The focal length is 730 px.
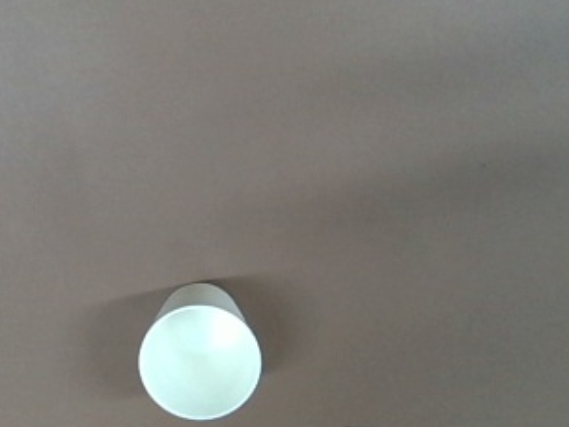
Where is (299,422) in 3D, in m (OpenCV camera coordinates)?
(0.010, 0.159, 0.563)

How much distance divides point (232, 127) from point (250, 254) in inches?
3.68

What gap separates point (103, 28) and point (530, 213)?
0.333m

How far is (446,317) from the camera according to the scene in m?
0.561

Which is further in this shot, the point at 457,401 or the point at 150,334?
the point at 457,401

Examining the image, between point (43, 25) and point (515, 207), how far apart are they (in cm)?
36.1

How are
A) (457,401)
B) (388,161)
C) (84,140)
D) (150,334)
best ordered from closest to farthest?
(150,334)
(84,140)
(388,161)
(457,401)

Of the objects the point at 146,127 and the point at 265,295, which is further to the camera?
the point at 265,295

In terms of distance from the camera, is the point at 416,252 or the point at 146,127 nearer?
the point at 146,127

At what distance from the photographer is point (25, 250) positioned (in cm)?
50.9

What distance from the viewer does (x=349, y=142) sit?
0.525 meters

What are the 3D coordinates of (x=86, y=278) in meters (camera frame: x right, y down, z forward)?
(-0.145, 0.048, 0.519)

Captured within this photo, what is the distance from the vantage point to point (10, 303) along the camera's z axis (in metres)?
0.515

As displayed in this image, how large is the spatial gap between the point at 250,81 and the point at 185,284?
0.508 ft

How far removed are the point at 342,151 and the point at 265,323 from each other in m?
0.138

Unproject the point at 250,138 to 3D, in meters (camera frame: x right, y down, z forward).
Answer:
(-0.025, -0.053, 0.515)

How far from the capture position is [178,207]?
0.518 metres

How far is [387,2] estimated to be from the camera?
0.510 m

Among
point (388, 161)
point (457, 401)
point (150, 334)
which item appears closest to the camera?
point (150, 334)

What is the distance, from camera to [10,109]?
0.488 m

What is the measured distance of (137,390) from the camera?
541mm

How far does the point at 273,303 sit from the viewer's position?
0.541 m

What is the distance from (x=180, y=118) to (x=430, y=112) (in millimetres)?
176
